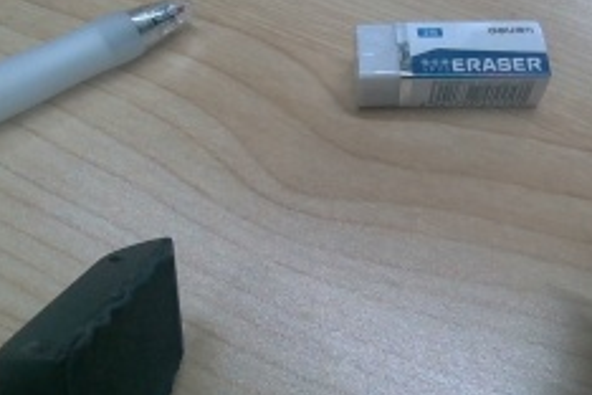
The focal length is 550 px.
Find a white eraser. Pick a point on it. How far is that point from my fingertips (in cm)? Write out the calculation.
Where the fingertips would meet: pixel (391, 269), depth ≈ 11.2 cm
White eraser: pixel (428, 64), depth ≈ 12.3 cm
Ahead = object depth - fingertip depth = 12.3 - 11.2 = 1.1 cm
Right of the fingertips ≈ 0.9 cm
Down from the fingertips ≈ -4.5 cm
Total distance = √(ahead² + right² + down²) = √(1.1² + 0.9² + (-4.5)²) = 4.7 cm
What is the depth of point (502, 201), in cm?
12.1
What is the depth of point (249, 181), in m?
0.123
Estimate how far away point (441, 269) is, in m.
0.114
